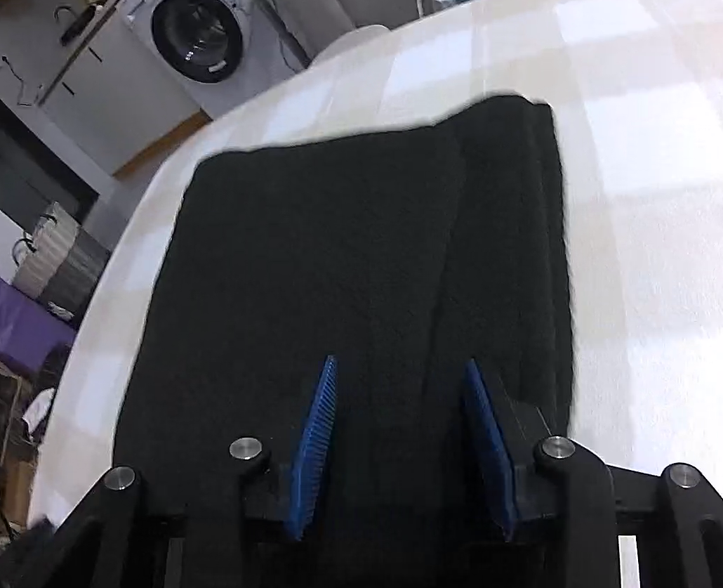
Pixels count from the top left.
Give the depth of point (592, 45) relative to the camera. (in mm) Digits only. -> 198
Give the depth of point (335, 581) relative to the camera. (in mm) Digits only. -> 120
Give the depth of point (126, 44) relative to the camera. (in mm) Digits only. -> 1791
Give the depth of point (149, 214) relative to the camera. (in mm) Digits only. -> 415
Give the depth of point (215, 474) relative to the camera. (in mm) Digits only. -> 74
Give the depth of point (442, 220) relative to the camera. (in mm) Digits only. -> 179
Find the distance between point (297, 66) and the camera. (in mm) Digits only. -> 1777
